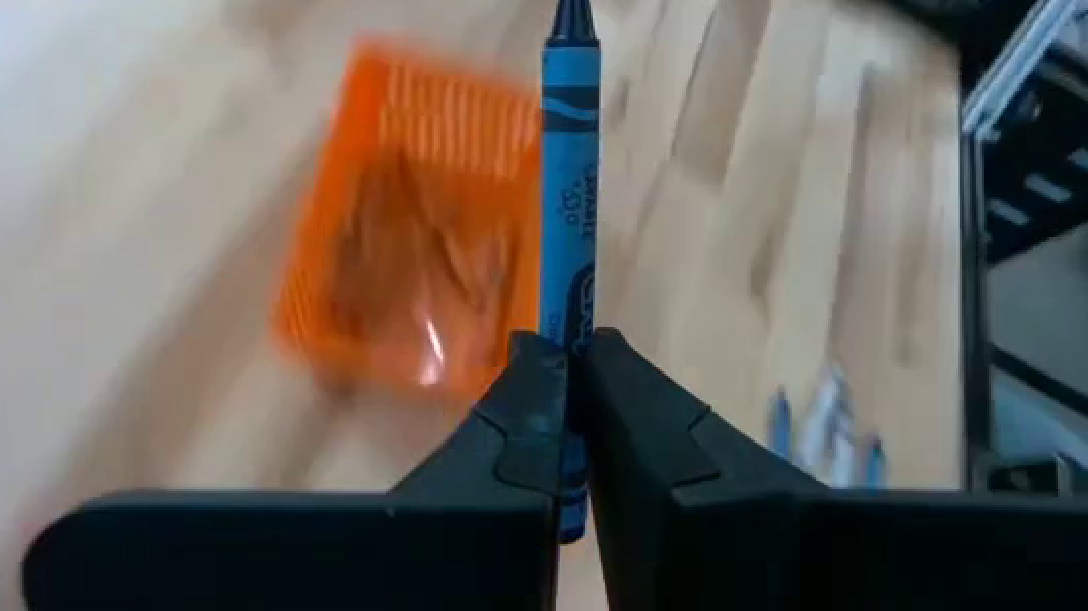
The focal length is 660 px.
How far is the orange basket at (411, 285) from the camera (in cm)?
30.4
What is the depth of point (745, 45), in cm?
49.1
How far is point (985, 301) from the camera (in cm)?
43.9
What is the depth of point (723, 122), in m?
0.442
